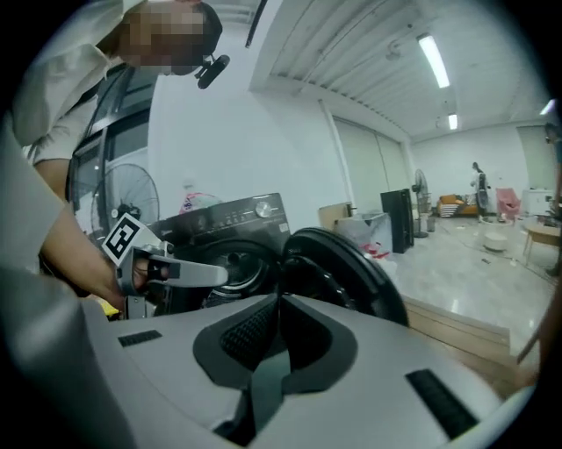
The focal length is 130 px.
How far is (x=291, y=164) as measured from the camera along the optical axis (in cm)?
156.1

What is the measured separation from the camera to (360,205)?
8.154 ft

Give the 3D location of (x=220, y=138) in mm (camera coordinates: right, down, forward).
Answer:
(-671, -946, 1223)

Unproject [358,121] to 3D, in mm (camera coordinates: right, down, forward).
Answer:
(1746, -2424, 2378)

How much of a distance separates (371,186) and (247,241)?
10.459ft

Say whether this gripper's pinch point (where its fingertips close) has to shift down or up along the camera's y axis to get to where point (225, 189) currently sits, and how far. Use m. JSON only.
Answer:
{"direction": "up", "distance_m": 0.424}

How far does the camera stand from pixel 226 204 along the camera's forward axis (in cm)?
49.0

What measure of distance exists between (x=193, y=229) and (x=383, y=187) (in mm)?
3998

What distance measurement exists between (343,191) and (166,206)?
2270 millimetres

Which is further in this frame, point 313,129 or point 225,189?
point 313,129

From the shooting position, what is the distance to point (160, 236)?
39.9 centimetres

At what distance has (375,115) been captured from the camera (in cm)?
237.2

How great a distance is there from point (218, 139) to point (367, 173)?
297.7cm

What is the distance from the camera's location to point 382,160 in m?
2.97

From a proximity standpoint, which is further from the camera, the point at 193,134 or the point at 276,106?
the point at 276,106

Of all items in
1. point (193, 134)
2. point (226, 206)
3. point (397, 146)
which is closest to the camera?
point (226, 206)

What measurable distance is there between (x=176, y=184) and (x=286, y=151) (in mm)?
1285

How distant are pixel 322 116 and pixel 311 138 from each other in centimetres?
60.5

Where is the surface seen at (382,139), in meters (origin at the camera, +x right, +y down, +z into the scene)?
(2.964, -2.584, 3.040)

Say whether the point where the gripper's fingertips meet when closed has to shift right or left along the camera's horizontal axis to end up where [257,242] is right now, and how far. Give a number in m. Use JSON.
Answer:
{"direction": "left", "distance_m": 0.098}

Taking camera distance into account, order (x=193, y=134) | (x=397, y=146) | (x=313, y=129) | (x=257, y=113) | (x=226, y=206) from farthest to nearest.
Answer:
1. (x=397, y=146)
2. (x=313, y=129)
3. (x=257, y=113)
4. (x=193, y=134)
5. (x=226, y=206)

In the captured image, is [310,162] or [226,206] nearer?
[226,206]

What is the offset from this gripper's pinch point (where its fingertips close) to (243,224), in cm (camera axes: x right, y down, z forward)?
(-15.0, -6.2, 41.5)

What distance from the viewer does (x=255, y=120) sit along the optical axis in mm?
1353

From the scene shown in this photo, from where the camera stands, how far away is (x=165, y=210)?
1.05 m

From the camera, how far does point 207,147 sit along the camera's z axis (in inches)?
46.33

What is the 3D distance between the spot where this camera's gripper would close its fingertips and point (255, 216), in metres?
0.46
